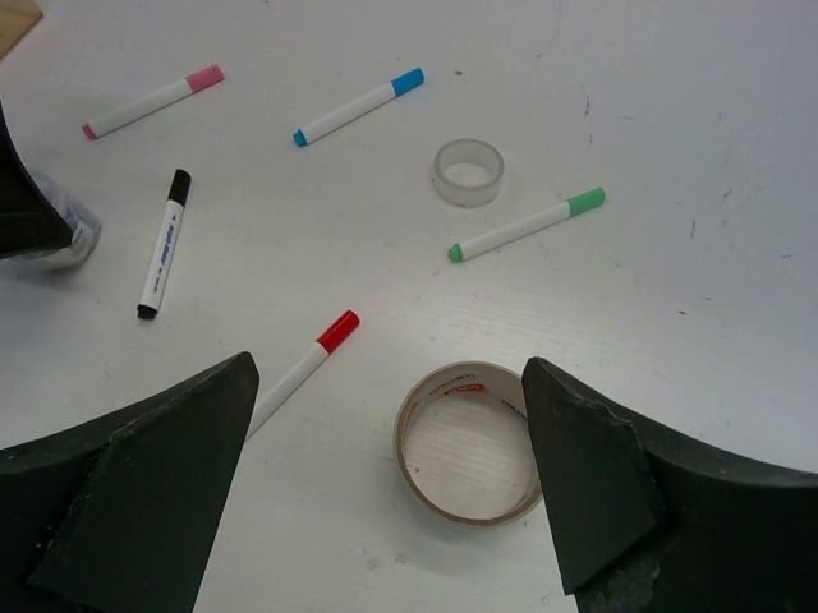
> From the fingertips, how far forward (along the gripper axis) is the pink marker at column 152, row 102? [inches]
about 12.6 in
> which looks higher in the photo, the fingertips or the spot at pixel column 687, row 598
the fingertips
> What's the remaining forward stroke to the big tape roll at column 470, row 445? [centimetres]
about 4.6 cm
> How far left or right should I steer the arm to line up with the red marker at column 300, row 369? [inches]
2.5 in left
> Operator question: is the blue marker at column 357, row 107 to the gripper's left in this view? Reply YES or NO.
YES
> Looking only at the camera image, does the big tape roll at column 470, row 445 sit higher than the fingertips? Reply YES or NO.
NO
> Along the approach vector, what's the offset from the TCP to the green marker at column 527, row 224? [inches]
about 7.6 in
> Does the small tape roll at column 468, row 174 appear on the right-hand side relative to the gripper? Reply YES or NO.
YES
